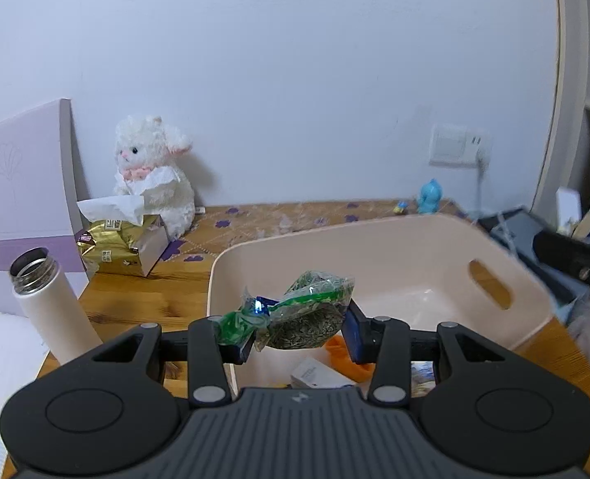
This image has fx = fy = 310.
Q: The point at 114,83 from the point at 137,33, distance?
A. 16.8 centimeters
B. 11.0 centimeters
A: B. 11.0 centimeters
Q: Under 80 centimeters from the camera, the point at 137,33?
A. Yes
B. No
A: A. Yes
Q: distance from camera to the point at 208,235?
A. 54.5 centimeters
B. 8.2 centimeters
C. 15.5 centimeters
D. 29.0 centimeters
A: A. 54.5 centimeters
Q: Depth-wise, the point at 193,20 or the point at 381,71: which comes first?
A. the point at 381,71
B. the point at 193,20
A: B. the point at 193,20
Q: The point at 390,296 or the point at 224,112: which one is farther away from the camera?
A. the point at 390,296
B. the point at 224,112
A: B. the point at 224,112
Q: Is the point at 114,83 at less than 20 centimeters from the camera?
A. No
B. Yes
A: A. No
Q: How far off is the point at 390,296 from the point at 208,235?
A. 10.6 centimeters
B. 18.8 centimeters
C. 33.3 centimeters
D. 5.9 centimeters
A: C. 33.3 centimeters
